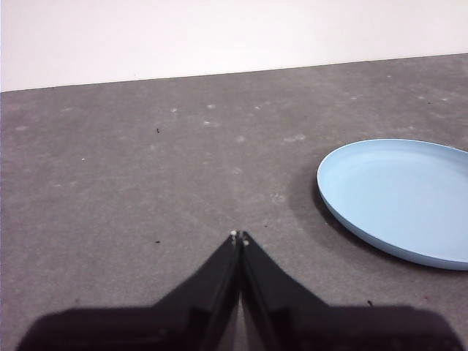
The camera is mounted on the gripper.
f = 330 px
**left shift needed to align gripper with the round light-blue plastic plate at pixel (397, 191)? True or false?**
false

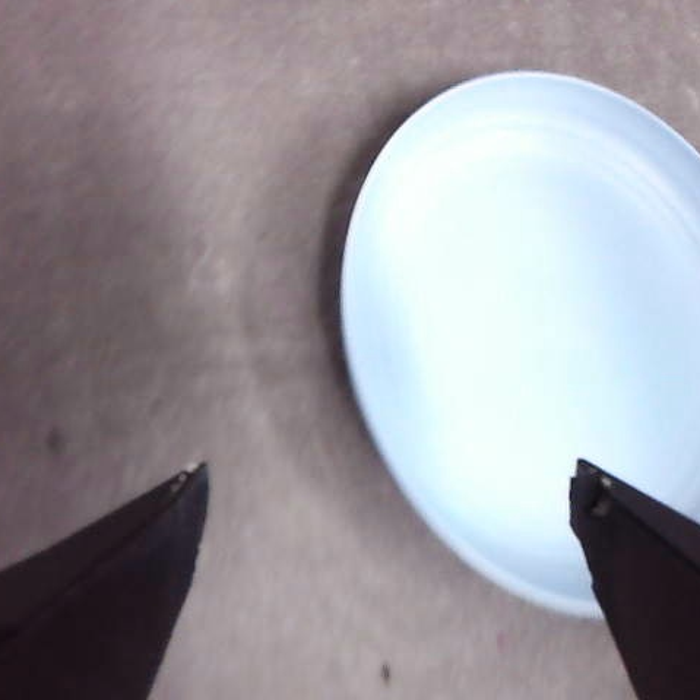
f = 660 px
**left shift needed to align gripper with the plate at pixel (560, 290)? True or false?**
false

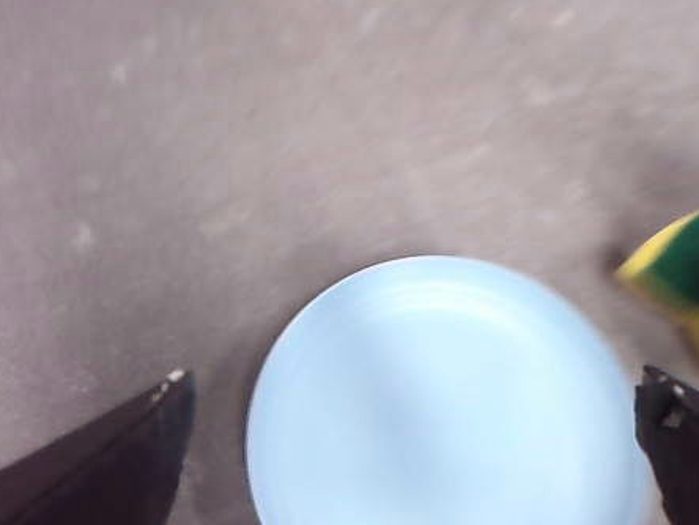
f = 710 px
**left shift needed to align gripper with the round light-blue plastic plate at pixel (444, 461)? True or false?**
false

